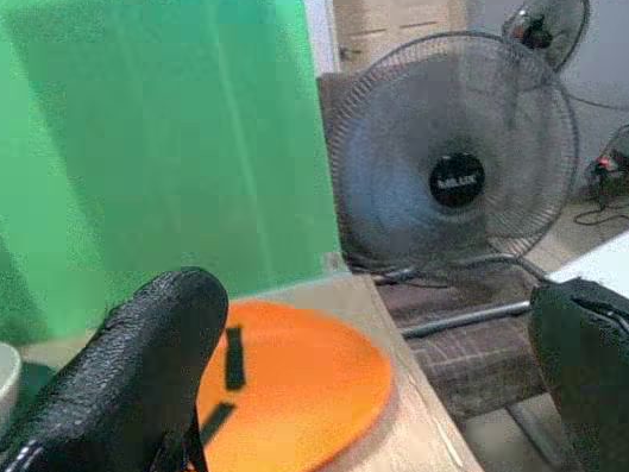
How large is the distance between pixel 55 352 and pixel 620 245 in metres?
0.640

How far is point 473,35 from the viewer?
775 mm

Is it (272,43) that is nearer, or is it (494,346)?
(272,43)

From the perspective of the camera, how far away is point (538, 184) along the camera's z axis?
2.768ft

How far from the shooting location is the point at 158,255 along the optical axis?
534 mm

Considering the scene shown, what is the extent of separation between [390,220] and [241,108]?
1.401ft

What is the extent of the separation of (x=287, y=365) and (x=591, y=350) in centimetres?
37.7

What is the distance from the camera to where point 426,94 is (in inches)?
31.02

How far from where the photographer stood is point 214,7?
1.500 ft

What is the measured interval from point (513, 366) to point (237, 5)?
0.683m

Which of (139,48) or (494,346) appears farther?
(494,346)

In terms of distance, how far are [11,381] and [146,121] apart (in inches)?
10.10

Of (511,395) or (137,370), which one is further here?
(511,395)

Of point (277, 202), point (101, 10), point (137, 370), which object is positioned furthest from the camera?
point (277, 202)

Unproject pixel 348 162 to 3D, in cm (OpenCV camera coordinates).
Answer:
(5.8, -12.3, 81.4)

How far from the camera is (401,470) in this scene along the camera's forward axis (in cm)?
31.2

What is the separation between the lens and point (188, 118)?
489 millimetres

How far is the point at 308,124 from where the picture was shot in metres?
0.509

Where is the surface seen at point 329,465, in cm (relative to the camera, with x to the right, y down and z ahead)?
(1.1, 15.7, 32.7)

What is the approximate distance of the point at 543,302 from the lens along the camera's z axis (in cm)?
9.3

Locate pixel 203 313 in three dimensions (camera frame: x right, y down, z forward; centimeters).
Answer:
(-2.0, 1.4, 9.0)

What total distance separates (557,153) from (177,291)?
868 millimetres

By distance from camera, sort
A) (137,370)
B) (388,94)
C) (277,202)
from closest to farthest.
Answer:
(137,370), (277,202), (388,94)
